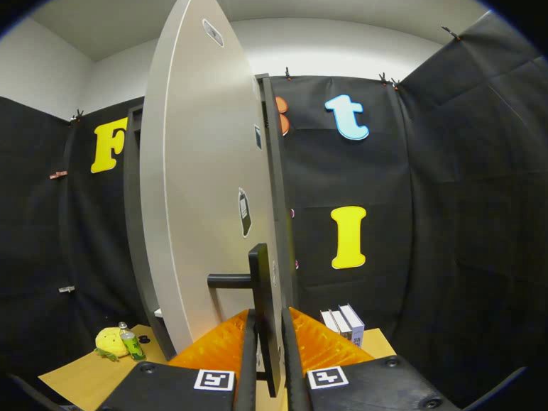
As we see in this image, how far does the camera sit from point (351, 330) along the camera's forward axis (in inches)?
16.78

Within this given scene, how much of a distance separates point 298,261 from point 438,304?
625mm

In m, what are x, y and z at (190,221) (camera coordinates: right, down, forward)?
(-0.044, 0.010, 0.116)

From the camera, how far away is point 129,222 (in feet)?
1.32

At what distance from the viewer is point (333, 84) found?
871 mm

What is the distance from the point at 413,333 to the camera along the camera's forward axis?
0.73 m

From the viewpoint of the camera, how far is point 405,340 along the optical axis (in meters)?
0.75

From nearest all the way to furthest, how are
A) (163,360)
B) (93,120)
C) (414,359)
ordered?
(163,360) → (414,359) → (93,120)

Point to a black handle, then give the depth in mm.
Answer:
(261, 302), 119 mm

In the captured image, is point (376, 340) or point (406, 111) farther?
point (406, 111)

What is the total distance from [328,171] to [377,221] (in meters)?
0.29

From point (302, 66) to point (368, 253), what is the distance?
1.00 m

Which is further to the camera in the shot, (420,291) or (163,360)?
(420,291)

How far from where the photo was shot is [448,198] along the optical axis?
2.269 ft

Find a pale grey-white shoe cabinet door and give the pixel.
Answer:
(193, 181)

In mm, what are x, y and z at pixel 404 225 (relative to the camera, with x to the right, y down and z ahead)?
(527, 88, 829)

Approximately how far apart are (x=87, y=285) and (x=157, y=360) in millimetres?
586

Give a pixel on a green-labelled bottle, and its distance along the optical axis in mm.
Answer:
(133, 343), 520 mm

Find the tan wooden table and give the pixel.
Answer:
(91,376)

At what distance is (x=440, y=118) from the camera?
2.245ft

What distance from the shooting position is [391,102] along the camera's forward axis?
33.56 inches
